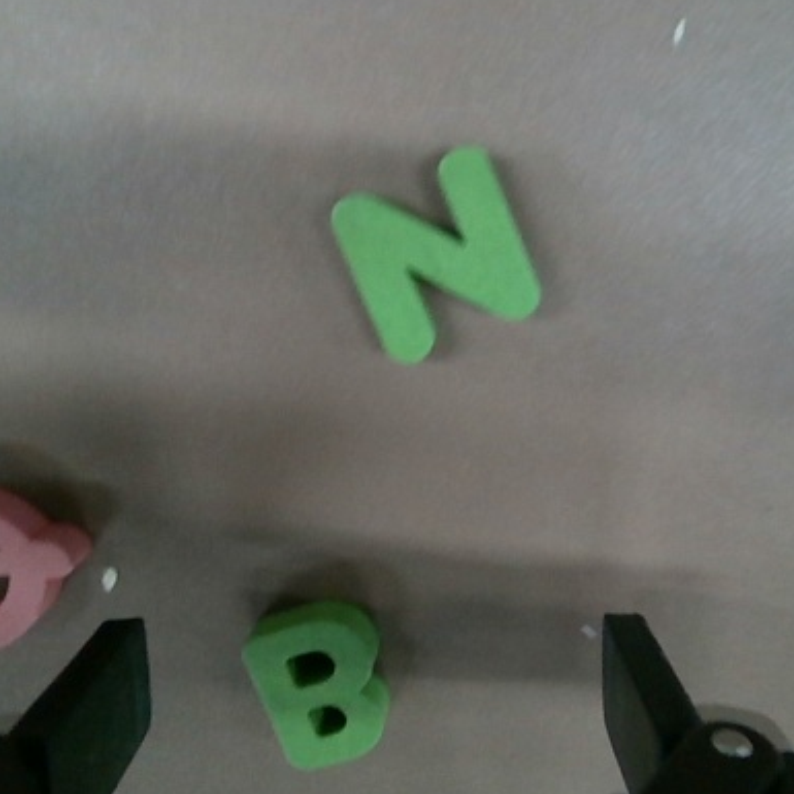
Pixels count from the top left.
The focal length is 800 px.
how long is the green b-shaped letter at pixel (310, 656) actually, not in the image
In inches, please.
It comes to about 1.3 in.
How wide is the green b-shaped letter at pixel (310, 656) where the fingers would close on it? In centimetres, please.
Roughly 2.3 cm.
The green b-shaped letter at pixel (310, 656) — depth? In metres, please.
0.159 m from the camera.
